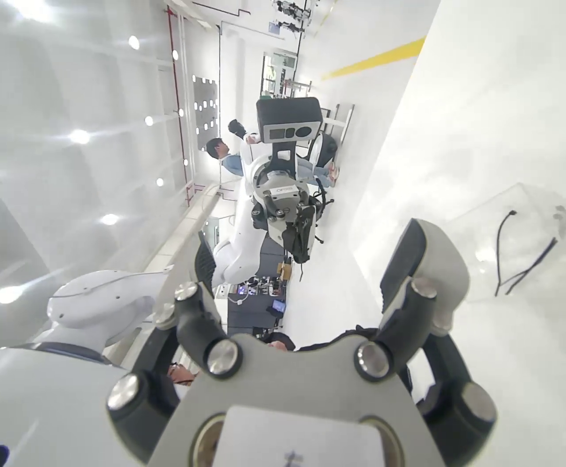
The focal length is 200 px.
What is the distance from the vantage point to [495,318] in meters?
0.211

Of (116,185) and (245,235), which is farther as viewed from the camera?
(116,185)

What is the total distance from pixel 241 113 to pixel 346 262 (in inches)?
255.18

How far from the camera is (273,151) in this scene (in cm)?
26.9

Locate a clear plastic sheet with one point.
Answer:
[472,256]

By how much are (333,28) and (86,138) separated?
5.174 meters

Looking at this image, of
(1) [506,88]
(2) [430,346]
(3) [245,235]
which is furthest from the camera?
(3) [245,235]

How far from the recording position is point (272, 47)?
6119 mm

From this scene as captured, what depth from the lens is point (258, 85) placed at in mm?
6382

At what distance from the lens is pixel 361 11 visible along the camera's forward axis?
2.707 m

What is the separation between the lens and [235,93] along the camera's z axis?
6320 millimetres

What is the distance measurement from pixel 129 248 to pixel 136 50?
4526 millimetres

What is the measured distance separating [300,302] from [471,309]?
11.386ft

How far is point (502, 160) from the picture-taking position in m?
0.226

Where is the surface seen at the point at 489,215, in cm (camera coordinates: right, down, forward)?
(22.2, -0.3, 23.0)

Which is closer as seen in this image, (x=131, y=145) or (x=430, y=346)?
(x=430, y=346)

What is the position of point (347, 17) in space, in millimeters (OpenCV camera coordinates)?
(781, -3285, 3219)

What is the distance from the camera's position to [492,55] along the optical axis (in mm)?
258
